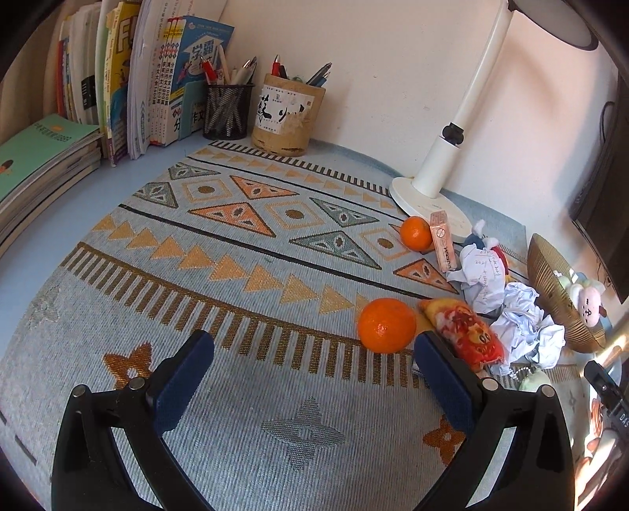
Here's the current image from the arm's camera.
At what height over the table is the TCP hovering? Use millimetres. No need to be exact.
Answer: About 21 mm.
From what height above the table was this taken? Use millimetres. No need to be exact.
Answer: About 134 mm.
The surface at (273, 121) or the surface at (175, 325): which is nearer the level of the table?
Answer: The surface at (175, 325).
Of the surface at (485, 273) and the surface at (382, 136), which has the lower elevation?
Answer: The surface at (485, 273).
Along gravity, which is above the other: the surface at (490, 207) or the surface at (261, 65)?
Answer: The surface at (261, 65).
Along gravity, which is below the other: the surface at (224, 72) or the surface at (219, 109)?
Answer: The surface at (219, 109).
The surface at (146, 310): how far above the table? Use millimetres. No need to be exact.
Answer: About 0 mm.
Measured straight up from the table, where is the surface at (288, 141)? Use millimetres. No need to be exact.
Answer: About 27 mm.
